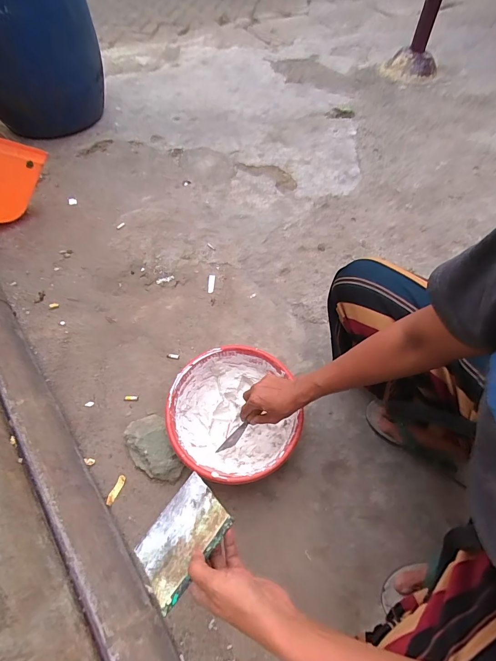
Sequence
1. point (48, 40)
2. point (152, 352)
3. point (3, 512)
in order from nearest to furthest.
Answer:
point (3, 512) → point (152, 352) → point (48, 40)

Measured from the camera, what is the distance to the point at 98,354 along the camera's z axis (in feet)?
2.61

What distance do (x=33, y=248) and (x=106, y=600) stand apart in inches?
36.12

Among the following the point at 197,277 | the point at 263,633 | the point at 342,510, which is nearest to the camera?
the point at 263,633

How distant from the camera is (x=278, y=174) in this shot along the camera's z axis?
119.2 centimetres

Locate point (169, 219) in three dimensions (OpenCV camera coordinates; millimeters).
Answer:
(-257, -360, 1061)

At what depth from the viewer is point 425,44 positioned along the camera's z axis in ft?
5.30

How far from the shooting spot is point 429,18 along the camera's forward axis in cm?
163.2

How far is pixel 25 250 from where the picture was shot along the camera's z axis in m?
0.97

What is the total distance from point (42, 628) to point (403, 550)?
0.57 m

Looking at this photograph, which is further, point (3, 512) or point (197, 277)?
point (197, 277)

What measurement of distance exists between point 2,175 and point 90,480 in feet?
2.75

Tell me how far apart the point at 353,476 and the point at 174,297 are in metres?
0.61

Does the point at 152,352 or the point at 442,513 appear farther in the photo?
the point at 152,352

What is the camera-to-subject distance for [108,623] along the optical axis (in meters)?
0.48

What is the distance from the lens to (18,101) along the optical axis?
3.956ft

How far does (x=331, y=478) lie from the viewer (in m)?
0.66

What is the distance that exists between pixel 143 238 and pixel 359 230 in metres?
0.68

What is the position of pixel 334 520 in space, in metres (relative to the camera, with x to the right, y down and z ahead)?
(0.164, 0.362, 0.622)

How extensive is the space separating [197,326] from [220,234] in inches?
13.63

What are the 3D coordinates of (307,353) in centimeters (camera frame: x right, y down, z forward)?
(14.7, 5.8, 80.2)

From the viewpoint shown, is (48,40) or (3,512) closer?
(3,512)

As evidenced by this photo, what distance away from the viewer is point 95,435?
0.69 metres
